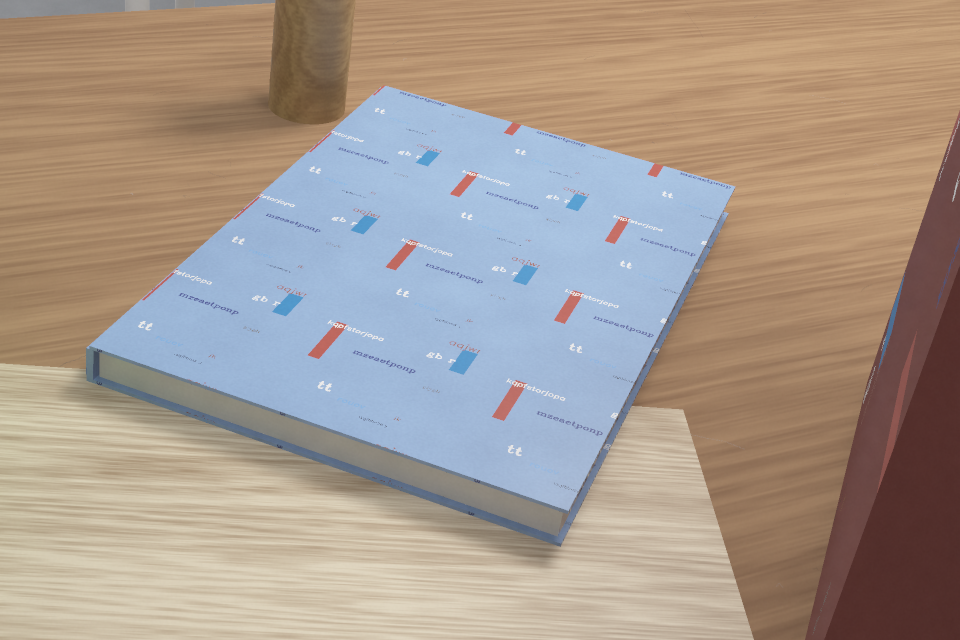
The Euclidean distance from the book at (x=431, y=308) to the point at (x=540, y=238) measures 55 mm.
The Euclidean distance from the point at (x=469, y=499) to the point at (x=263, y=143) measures 188 mm.
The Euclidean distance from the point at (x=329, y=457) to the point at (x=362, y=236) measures 91 mm.
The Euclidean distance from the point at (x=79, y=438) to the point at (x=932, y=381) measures 208 mm.
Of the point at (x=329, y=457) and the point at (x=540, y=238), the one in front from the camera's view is the point at (x=329, y=457).
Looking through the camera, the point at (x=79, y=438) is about 366 mm away.
